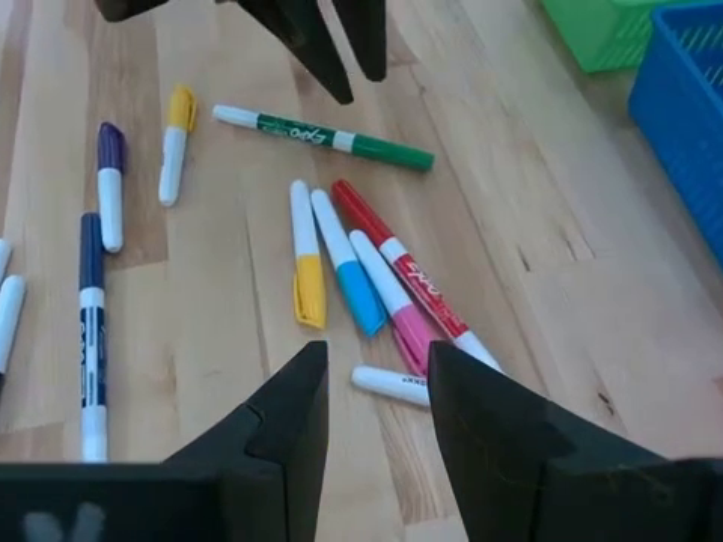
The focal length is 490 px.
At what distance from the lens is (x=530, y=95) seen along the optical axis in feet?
1.032

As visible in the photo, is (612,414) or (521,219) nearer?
(612,414)

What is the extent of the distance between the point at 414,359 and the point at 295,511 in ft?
0.541

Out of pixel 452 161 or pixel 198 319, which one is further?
pixel 452 161

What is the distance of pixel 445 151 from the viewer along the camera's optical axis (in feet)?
0.957

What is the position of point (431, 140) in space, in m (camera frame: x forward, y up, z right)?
(0.295, 0.078, 0.041)

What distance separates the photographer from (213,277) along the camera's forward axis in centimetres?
24.8

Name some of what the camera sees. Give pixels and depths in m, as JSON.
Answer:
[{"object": "green marker", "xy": [323, 137], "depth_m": 0.283}]

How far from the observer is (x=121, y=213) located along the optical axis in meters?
0.259

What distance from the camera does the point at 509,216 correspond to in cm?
27.1

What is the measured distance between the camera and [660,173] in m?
0.287

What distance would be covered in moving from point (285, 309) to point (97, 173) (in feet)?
0.472

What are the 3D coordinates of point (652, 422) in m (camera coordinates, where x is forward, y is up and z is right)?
(0.222, -0.067, 0.128)

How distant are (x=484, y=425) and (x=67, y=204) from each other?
27.3 cm

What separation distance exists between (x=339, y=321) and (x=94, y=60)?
0.255m

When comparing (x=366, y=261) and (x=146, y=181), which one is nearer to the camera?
(x=366, y=261)

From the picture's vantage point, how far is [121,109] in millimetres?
302

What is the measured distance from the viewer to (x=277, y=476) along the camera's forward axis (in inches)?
2.17
